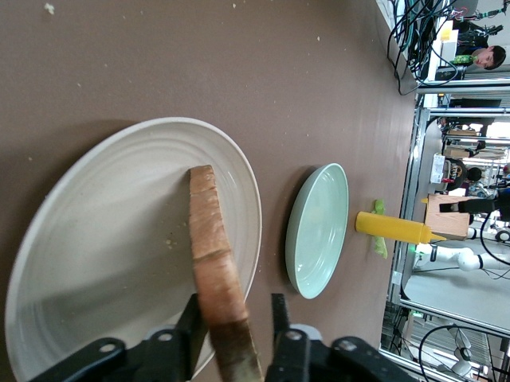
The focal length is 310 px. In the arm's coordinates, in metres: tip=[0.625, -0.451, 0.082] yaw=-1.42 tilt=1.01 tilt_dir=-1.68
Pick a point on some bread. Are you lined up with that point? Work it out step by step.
Bread: at (219, 278)
Going straight down, the gripper lands at: (137, 267)
Error right in the picture ~ -0.011 m, after correcting for the viewing angle (in raw pixels, the point is right of the landing spot)
Error up in the picture ~ 0.025 m, after correcting for the viewing angle (in raw pixels, the point is below the landing spot)
Picture right, in the arm's axes = (cos(yaw), sin(yaw)) = (cos(-1.42), sin(-1.42)) = (0.150, -0.989)
Picture up, in the arm's axes = (-sin(yaw), cos(yaw)) = (0.989, 0.150)
Move = error right * picture right + error up * picture up = -0.011 * (0.150, -0.989) + 0.025 * (0.989, 0.150) = (0.023, 0.015) m
Goal = tip + move = (0.625, -0.451) + (0.023, 0.015) = (0.648, -0.436) m
Distance to move = sqrt(0.023**2 + 0.015**2) = 0.027 m
Lined up (within 0.02 m)? 0.027 >= 0.02, so no
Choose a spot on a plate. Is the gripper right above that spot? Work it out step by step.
Plate: at (103, 239)
Going straight down, the gripper lands at: (137, 267)
Error right in the picture ~ -0.020 m
Error up in the picture ~ 0.029 m
Picture right, in the arm's axes = (cos(yaw), sin(yaw)) = (cos(-1.42), sin(-1.42)) = (0.150, -0.989)
Picture up, in the arm's axes = (-sin(yaw), cos(yaw)) = (0.989, 0.150)
Move = error right * picture right + error up * picture up = -0.020 * (0.150, -0.989) + 0.029 * (0.989, 0.150) = (0.026, 0.024) m
Goal = tip + move = (0.625, -0.451) + (0.026, 0.024) = (0.651, -0.427) m
Distance to move = sqrt(0.026**2 + 0.024**2) = 0.035 m
Lined up (within 0.02 m)? 0.035 >= 0.02, so no
